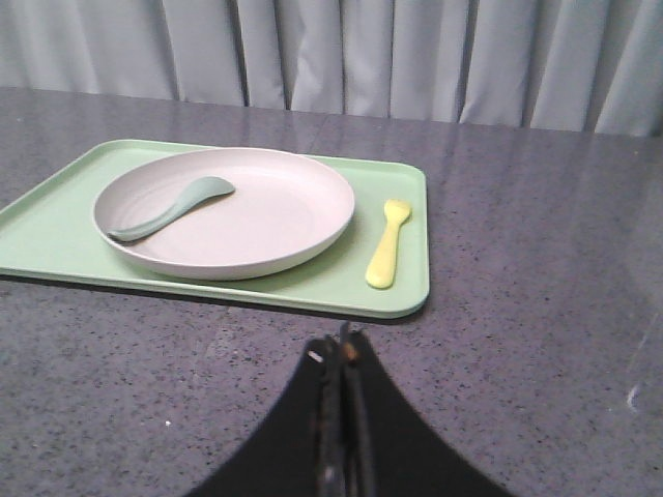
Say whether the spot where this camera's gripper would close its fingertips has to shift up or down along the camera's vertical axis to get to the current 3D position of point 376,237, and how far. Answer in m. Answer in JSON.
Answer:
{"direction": "up", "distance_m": 0.031}

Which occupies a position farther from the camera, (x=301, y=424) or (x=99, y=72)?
(x=99, y=72)

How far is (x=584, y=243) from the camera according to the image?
0.468 m

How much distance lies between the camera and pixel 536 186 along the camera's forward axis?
1.870ft

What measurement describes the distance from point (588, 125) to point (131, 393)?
69.6 cm

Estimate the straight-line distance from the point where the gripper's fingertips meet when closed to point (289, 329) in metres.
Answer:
0.245

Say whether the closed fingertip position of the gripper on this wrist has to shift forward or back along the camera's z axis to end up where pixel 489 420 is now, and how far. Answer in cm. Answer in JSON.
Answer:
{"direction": "forward", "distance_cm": 18.0}

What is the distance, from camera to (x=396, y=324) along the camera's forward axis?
0.365 metres

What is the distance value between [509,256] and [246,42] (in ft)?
1.666

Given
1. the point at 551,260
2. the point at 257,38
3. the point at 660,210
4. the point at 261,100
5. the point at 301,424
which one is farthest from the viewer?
the point at 261,100

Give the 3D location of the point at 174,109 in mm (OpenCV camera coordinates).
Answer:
(-230, -191, 768)

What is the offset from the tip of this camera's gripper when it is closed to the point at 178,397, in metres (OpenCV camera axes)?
(-0.092, 0.063, 0.188)

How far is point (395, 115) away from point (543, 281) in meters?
0.422

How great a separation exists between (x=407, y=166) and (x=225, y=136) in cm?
25.4

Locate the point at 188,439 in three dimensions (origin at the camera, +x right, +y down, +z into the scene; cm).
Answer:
(-7.6, 11.0, 27.9)

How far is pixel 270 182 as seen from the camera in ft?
1.773

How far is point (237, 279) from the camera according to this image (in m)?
0.379

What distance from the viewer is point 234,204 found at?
501 millimetres

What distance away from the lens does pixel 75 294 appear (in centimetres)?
38.4

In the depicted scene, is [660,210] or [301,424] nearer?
[301,424]

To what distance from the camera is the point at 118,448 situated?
0.273 meters

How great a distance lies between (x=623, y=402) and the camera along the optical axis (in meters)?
0.312

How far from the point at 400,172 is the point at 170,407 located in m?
0.374

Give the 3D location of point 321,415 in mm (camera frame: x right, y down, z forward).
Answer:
(-1, 28, 81)

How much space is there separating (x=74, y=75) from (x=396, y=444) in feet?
2.939

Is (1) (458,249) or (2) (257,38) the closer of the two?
(1) (458,249)

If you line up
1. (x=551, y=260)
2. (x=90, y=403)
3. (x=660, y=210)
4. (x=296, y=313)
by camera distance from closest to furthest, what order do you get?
1. (x=90, y=403)
2. (x=296, y=313)
3. (x=551, y=260)
4. (x=660, y=210)
